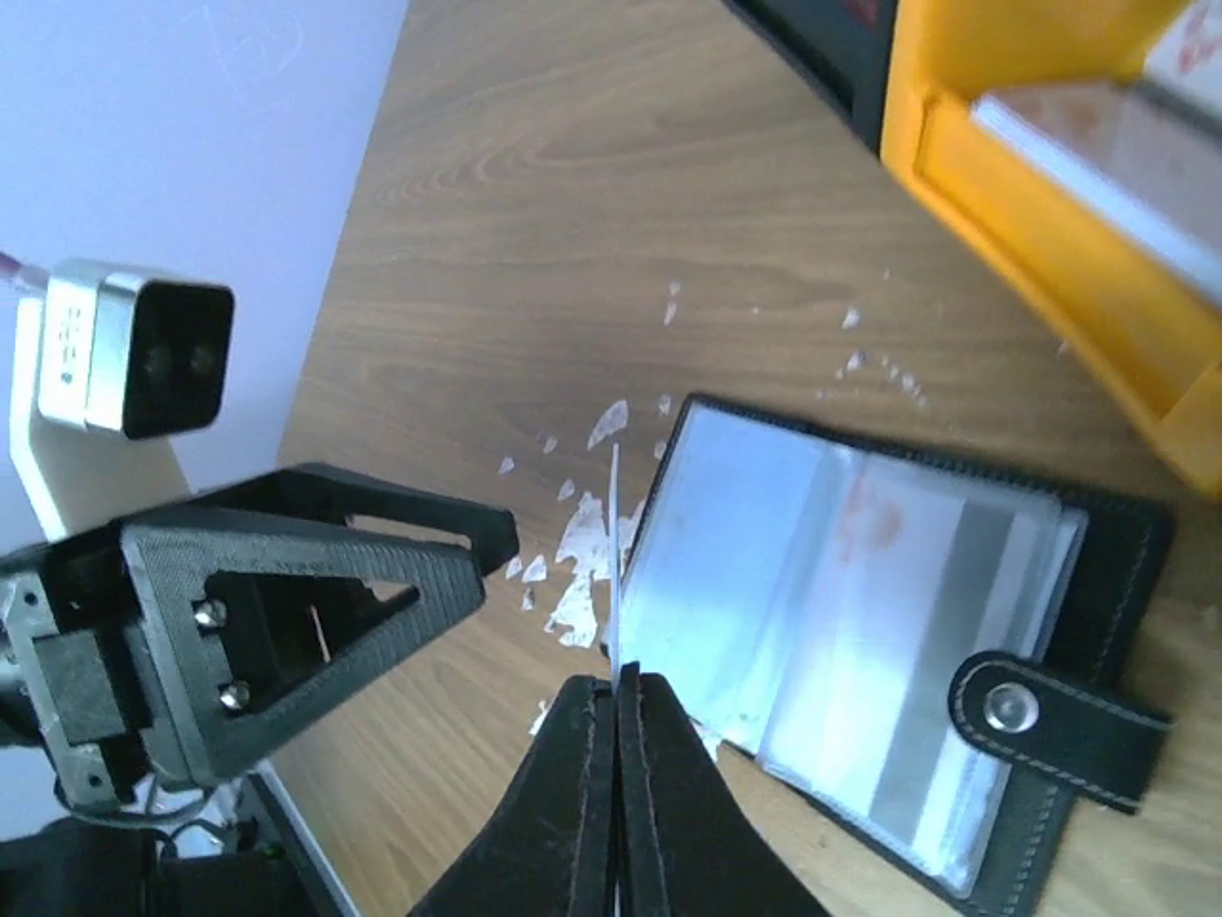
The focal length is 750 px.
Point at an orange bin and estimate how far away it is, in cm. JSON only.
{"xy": [1142, 329], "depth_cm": 14.1}
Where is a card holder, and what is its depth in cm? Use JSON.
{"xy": [1024, 705], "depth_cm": 15.1}
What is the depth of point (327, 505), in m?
0.23
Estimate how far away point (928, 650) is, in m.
0.19
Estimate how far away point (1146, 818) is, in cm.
15.6
